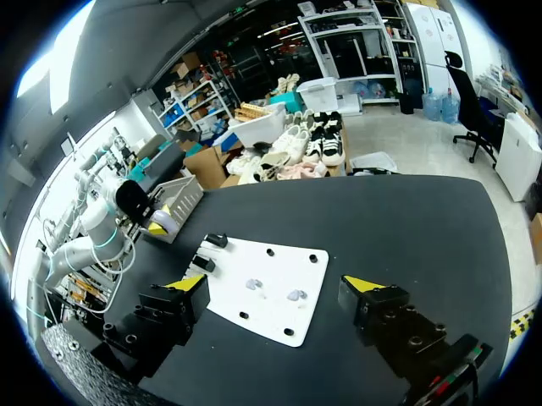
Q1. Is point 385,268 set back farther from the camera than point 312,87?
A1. no

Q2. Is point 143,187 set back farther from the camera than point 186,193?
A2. yes

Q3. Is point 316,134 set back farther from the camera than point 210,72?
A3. no

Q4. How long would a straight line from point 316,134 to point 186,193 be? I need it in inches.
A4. 28.5 inches

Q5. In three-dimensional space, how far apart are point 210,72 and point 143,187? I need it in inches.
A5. 106.2 inches

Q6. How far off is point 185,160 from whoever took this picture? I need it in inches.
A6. 65.2 inches

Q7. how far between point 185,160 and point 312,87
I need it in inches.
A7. 54.9 inches

